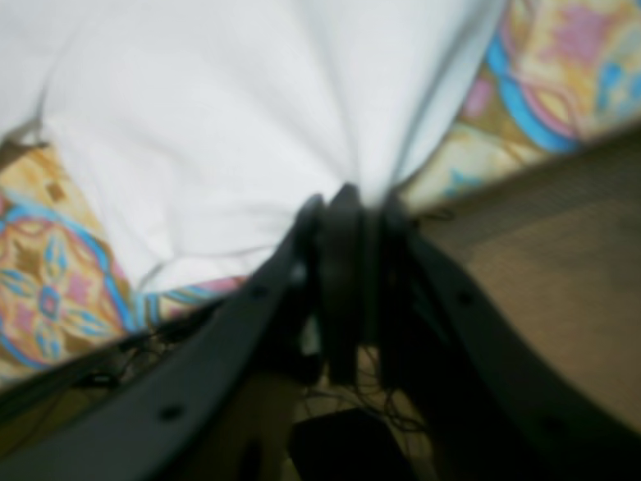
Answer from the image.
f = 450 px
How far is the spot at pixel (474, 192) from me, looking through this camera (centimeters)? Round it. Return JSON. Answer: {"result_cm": 13}
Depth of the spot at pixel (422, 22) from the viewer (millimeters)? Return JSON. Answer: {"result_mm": 109}
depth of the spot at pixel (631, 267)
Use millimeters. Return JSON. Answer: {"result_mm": 699}
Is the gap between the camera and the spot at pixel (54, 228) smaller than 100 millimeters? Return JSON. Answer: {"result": false}
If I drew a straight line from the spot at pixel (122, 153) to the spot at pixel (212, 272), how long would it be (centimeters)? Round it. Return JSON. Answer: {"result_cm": 6}
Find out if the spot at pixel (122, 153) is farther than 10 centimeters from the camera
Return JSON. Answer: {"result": true}
